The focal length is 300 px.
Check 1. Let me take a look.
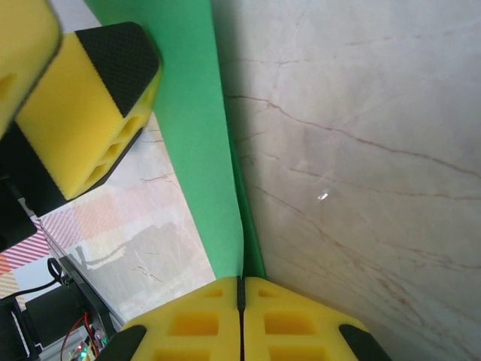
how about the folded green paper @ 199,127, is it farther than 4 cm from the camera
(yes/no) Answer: Yes.
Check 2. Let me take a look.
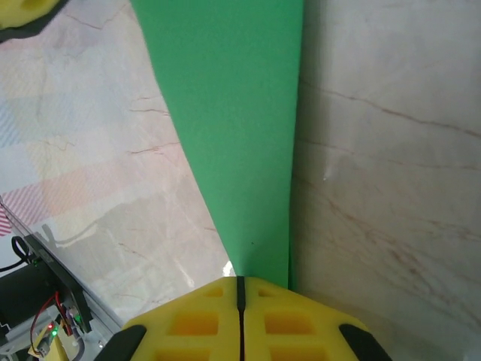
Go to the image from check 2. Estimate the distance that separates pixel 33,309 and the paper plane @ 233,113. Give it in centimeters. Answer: Around 41.2 cm.
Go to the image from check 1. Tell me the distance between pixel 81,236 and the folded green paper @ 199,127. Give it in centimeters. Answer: Around 27.5 cm.
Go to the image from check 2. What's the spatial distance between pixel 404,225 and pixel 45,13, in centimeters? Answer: Around 11.8 cm.
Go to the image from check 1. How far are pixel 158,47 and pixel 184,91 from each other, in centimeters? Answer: Around 1.6 cm.
